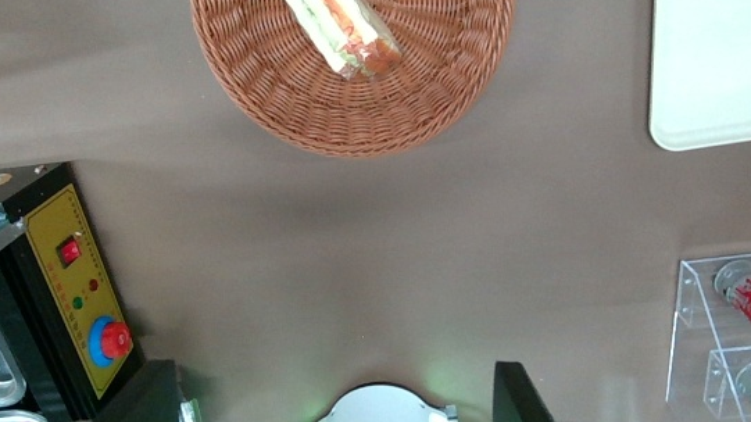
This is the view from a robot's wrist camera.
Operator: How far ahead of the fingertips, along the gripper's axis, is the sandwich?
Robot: Measured along the approach axis, the fingertips are short of the sandwich by 312 mm.
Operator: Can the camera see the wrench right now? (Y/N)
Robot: N.
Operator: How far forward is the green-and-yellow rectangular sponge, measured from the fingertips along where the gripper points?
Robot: I can't answer that: there isn't a green-and-yellow rectangular sponge in the photo.
